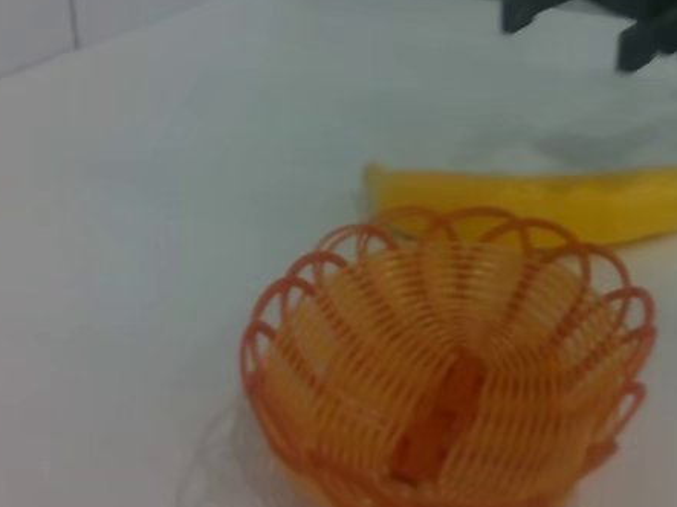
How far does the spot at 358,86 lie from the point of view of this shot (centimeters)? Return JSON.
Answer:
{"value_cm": 67.4}
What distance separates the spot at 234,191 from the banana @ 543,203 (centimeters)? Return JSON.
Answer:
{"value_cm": 16.8}
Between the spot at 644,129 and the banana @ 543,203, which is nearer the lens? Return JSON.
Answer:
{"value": "banana @ 543,203"}
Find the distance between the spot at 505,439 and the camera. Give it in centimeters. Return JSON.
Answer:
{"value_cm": 31.5}
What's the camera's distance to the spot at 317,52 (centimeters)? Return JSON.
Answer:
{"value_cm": 74.3}
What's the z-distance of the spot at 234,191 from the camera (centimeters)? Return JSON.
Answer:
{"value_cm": 50.9}
